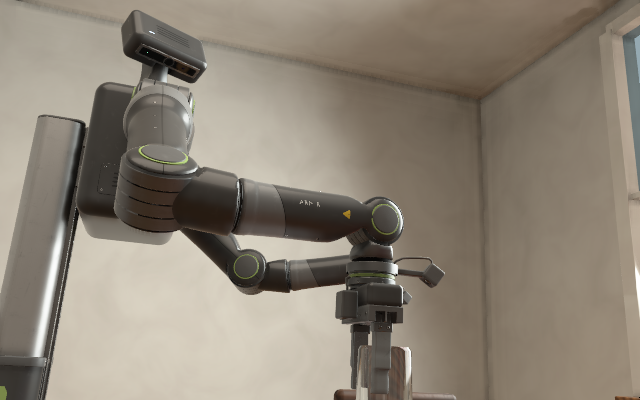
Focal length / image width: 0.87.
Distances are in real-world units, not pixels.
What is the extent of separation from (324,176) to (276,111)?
22.56 inches

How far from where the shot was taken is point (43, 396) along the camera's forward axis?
41.74 inches

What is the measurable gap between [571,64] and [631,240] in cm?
129.7

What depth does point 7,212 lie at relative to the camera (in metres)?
3.27

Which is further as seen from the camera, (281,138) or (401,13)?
(281,138)

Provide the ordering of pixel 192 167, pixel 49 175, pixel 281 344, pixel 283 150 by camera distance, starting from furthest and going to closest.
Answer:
pixel 283 150, pixel 281 344, pixel 49 175, pixel 192 167

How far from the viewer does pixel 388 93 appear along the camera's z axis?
14.126 ft

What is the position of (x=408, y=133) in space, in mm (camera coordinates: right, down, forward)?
(675, -507, 4273)

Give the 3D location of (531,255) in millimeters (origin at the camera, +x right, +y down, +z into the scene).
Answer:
(1402, 368, 3712)

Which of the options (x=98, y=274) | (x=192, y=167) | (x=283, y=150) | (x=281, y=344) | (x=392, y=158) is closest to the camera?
(x=192, y=167)

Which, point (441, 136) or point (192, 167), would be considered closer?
point (192, 167)

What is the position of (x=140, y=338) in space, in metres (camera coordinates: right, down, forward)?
(-1.066, 0.822, 3.325)

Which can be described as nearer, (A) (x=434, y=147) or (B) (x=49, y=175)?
(B) (x=49, y=175)

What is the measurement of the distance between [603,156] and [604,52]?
59.8 centimetres

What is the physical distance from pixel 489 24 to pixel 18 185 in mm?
3056

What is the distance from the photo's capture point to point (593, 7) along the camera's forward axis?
10.974 feet

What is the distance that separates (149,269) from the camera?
11.277 ft

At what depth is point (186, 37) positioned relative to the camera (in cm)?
126.9

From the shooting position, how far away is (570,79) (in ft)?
11.75

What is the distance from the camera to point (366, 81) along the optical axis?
4.27 metres

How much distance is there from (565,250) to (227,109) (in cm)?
237.1

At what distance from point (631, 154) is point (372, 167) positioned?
5.542 ft

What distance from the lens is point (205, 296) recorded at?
3.50 metres
